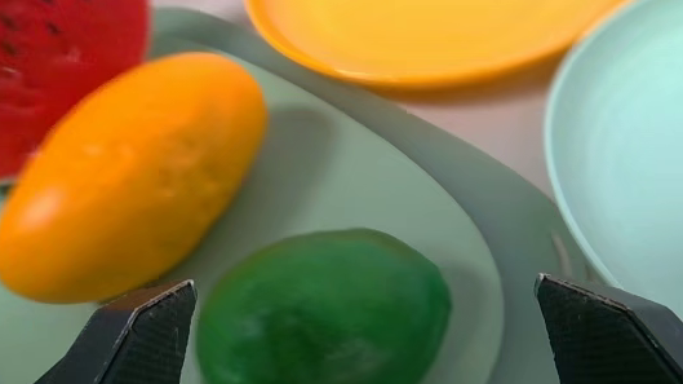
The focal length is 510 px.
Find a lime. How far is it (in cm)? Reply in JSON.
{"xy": [320, 332], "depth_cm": 12.1}
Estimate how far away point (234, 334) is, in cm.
12.6
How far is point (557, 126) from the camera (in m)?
0.175
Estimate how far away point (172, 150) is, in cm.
15.9
